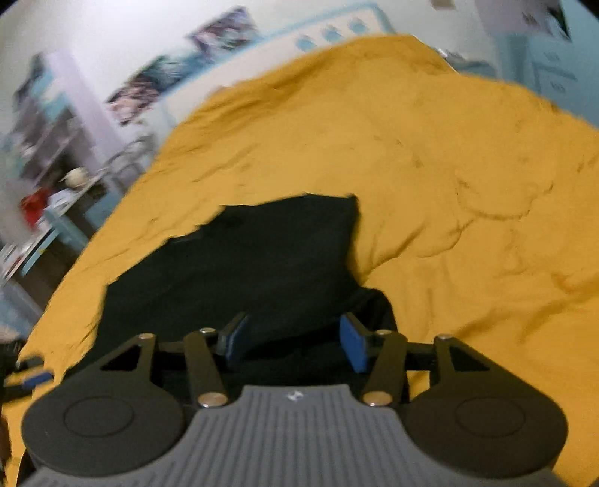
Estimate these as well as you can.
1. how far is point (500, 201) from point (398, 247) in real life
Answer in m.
0.13 m
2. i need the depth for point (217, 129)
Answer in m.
1.26 m
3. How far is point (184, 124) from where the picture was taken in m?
1.39 m
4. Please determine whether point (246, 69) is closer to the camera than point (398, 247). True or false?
False
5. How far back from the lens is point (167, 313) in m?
0.35 m
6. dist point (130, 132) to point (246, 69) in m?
1.05 m
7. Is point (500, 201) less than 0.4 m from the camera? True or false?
True
